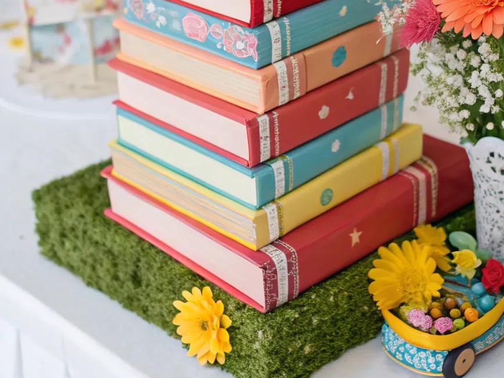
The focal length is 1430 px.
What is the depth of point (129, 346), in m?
1.302
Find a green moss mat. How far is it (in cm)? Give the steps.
Position in the image: (165, 281)
Edges: (36, 225), (361, 342)
Apparent size = sqrt((361 - 36)^2 + (342 - 225)^2) = 345 px
Actual size ≈ 31.8 cm
Distance = focal length * actual size / apparent size = 1430 * 31.8 / 345 = 131.8 cm
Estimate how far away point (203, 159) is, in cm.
131.0
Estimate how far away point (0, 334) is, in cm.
144.8
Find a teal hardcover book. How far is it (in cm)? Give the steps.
Position in the image: (266, 172)
Edges: (125, 145), (400, 123)
Apparent size = sqrt((400 - 125)^2 + (145 - 123)^2) = 276 px
Actual size ≈ 25.6 cm
Distance = focal length * actual size / apparent size = 1430 * 25.6 / 276 = 132.6 cm
